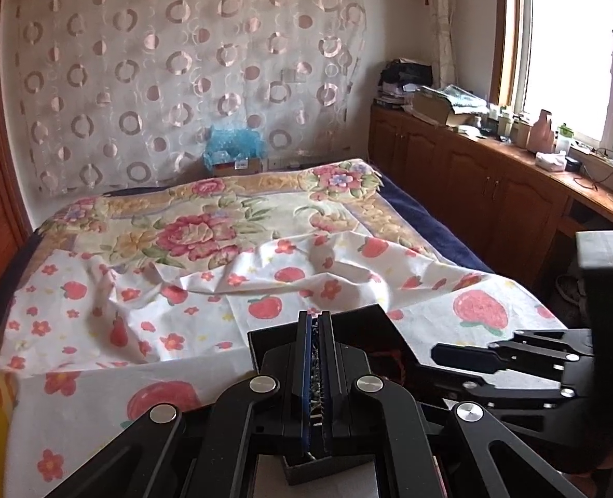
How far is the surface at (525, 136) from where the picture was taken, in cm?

The depth is 130.6 cm.

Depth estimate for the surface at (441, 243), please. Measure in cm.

Depth: 100.1 cm.

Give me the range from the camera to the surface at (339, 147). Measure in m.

2.154 m.

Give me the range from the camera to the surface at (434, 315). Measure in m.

Depth: 0.360 m.

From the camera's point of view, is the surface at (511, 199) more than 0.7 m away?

yes

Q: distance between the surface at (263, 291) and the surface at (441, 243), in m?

The distance is about 0.611 m.

